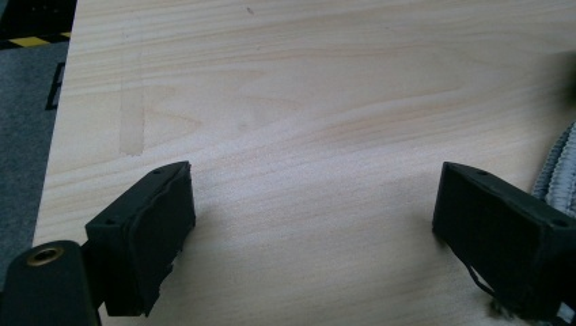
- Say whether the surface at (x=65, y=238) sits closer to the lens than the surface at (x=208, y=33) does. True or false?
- true
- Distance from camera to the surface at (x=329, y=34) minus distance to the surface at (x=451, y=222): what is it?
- 0.063 metres
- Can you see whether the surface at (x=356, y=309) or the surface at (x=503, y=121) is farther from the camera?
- the surface at (x=503, y=121)
